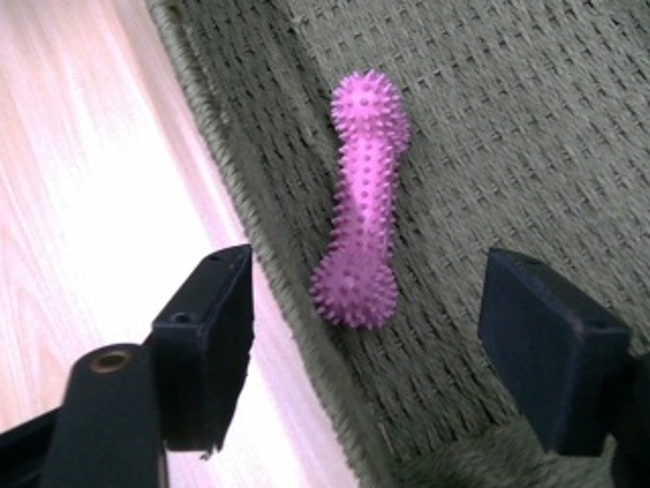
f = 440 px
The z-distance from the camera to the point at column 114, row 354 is 6.7 cm.
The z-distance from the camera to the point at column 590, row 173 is 23.6 cm.
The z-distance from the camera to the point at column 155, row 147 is 27.8 cm.
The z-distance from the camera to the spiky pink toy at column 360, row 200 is 20.4 cm.
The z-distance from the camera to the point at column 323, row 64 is 26.8 cm.
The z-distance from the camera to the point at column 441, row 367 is 22.7 cm.
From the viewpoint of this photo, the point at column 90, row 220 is 27.4 cm away.
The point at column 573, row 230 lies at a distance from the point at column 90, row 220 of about 28.1 cm.
